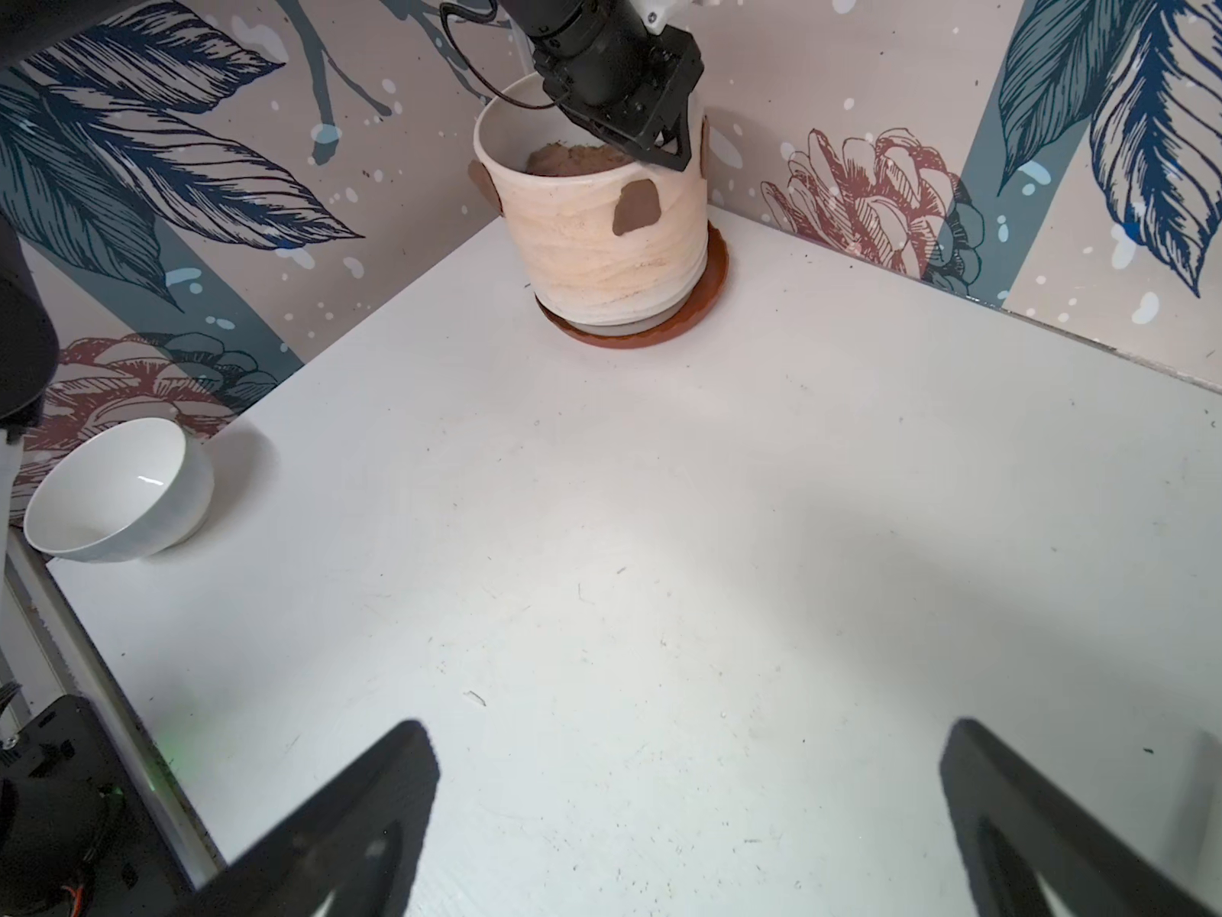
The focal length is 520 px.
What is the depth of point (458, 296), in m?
0.601
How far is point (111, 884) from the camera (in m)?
0.321
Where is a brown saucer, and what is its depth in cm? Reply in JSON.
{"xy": [701, 300], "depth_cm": 54.5}
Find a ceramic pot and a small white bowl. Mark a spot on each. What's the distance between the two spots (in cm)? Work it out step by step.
Ceramic pot: pixel (609, 234), depth ≈ 44.2 cm
Small white bowl: pixel (121, 501), depth ≈ 44.6 cm
Difference across the image ≈ 47.7 cm
Depth difference = 44.6 - 44.2 = 0.4 cm
Distance = sqrt(difference across the image^2 + depth difference^2) = sqrt(47.7^2 + 0.4^2) = 47.7 cm
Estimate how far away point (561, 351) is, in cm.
54.3
